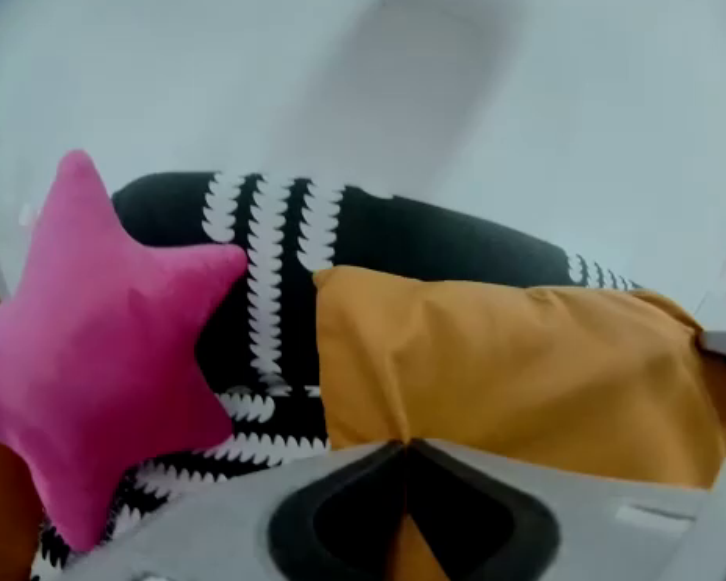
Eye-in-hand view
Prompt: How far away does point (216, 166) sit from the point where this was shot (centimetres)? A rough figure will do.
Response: Roughly 32cm.

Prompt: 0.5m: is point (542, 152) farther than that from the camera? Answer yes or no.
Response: No

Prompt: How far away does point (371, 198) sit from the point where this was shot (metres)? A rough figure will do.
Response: It's 0.31m away.

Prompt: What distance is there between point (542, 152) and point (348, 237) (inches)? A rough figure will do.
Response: I'd say 14in.

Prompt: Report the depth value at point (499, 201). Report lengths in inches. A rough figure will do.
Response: Its depth is about 14in.

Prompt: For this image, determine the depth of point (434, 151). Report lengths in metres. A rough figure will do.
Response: Somewhere near 0.32m.

